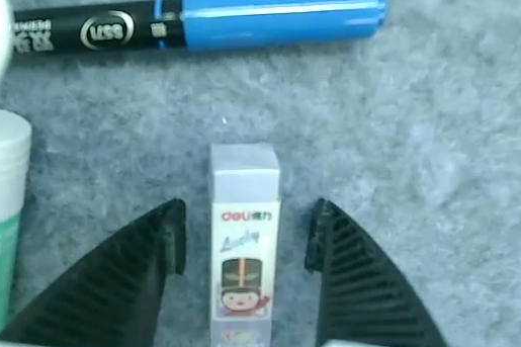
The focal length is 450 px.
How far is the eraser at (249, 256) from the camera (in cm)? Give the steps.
Actual size ≈ 1.5 cm
Endpoints: (211, 256), (275, 257)
Size in the image = √((275 − 211)² + (257 − 256)²) = 64 px
Depth = focal length × actual size / size in the image = 450 × 1.5 / 64 = 10.5 cm
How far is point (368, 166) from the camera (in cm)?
11.5
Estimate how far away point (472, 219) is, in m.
0.12
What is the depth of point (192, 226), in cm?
12.4
